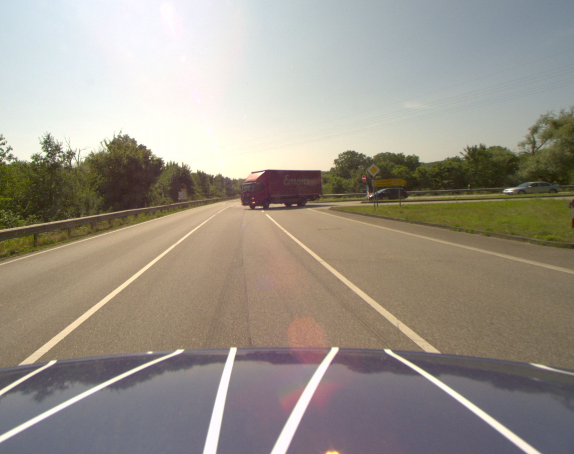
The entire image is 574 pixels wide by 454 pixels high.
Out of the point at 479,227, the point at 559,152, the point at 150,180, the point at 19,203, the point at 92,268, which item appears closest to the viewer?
the point at 92,268

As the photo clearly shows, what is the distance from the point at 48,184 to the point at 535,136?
6611 centimetres

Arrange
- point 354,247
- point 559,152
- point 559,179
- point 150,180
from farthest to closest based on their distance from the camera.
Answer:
point 559,179 > point 559,152 > point 150,180 > point 354,247

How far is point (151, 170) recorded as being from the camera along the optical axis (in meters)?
30.7

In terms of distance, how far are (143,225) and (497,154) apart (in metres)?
59.7

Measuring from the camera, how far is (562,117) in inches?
2011

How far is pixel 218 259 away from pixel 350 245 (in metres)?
4.13

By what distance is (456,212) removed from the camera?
17.5 m

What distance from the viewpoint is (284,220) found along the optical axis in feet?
58.1

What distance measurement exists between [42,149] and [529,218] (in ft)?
96.6

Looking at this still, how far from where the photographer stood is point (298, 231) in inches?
525

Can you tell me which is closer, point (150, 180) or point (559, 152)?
point (150, 180)

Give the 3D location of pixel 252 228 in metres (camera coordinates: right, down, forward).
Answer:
(-1.79, 0.05, 14.16)

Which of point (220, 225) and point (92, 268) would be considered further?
point (220, 225)

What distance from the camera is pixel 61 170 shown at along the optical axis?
20304mm

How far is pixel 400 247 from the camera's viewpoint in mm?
9267

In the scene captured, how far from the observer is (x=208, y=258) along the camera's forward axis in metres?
7.73

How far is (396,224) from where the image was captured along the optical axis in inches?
587

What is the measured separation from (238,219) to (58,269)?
12.3 meters

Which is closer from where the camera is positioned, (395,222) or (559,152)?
(395,222)

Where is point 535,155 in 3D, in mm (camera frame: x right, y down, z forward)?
(36403, -11138, 52024)

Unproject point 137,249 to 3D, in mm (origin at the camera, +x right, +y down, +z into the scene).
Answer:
(-4769, 735, 8879)

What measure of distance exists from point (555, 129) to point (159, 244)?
6324 centimetres
